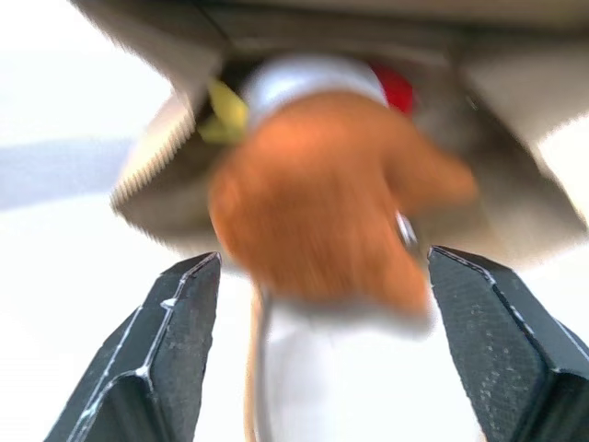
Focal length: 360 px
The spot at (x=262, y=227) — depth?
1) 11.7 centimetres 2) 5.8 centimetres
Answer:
1)
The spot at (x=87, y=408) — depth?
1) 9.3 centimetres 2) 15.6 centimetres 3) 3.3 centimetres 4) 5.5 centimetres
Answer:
4)
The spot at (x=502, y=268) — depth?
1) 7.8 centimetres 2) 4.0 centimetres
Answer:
1)
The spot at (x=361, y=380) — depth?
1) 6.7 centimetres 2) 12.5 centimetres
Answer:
2)
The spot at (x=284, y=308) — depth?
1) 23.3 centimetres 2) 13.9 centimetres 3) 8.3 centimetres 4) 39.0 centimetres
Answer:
2)
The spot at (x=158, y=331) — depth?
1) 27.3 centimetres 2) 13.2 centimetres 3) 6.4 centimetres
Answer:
3)
